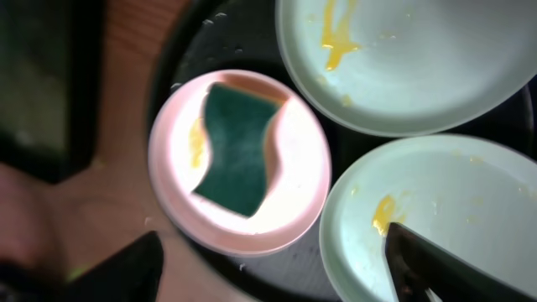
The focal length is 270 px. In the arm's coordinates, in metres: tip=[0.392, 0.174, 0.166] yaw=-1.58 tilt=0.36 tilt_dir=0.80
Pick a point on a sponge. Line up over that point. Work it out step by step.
Sponge: pixel (239, 112)
Spot straight below the gripper: (313, 156)
Offset right in the picture ≈ -0.063 m
Offset up in the picture ≈ 0.039 m
Picture right, in the arm's axes = (cos(yaw), sin(yaw)) = (cos(-1.58), sin(-1.58)) = (-0.009, -1.000)
Picture up, in the arm's axes = (-sin(yaw), cos(yaw)) = (1.000, -0.009)
Move = offset right × picture right + offset up × picture up = -0.063 × (-0.009, -1.000) + 0.039 × (1.000, -0.009) = (0.040, 0.063) m
New position = tip + move = (0.392, 0.174) + (0.040, 0.063) = (0.432, 0.237) m
Length of the move = √(0.040² + 0.063²) = 0.075 m
Lined up before the move (within 0.02 m)? 0.075 ≥ 0.02, so no
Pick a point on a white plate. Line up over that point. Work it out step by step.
White plate: pixel (459, 183)
Spot straight below the gripper: (313, 156)
Offset right in the picture ≈ 0.119 m
Offset up in the picture ≈ -0.015 m
Picture right, in the arm's axes = (cos(yaw), sin(yaw)) = (cos(-1.58), sin(-1.58)) = (-0.009, -1.000)
Picture up, in the arm's axes = (-sin(yaw), cos(yaw)) = (1.000, -0.009)
Move = offset right × picture right + offset up × picture up = 0.119 × (-0.009, -1.000) + (-0.015) × (1.000, -0.009) = (-0.016, -0.119) m
New position = tip + move = (0.392, 0.174) + (-0.016, -0.119) = (0.376, 0.055) m
Length of the move = √((-0.016)² + (-0.119)²) = 0.120 m
Lined up before the move (within 0.02 m)? 0.120 ≥ 0.02, so no
